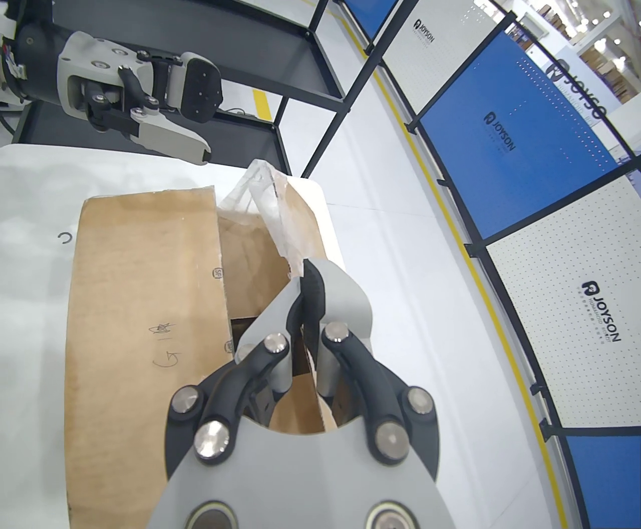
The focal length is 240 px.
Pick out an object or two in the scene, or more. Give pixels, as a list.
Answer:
- crumpled clear plastic tape (261,195)

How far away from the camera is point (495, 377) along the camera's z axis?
1534 millimetres

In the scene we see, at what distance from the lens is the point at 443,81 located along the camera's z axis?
204.1 centimetres

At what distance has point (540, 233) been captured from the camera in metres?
1.629

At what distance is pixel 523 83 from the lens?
1.576m

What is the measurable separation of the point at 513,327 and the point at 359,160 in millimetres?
1787

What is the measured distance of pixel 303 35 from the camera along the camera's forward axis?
0.647m

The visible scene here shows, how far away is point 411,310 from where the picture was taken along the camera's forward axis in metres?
1.432

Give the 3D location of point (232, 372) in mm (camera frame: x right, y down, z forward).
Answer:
(-24, 32, 73)

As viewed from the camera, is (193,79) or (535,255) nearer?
(193,79)

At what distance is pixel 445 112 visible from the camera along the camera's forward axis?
2.090 m

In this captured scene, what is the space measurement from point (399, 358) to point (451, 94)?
2316 millimetres

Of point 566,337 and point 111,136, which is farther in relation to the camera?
point 566,337

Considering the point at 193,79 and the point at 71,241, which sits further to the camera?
the point at 71,241

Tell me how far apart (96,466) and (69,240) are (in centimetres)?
31.5

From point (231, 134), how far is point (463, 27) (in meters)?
2.458

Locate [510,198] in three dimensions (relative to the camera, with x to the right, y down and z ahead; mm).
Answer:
(1561, -532, 1777)

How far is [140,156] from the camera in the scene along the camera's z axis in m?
0.418
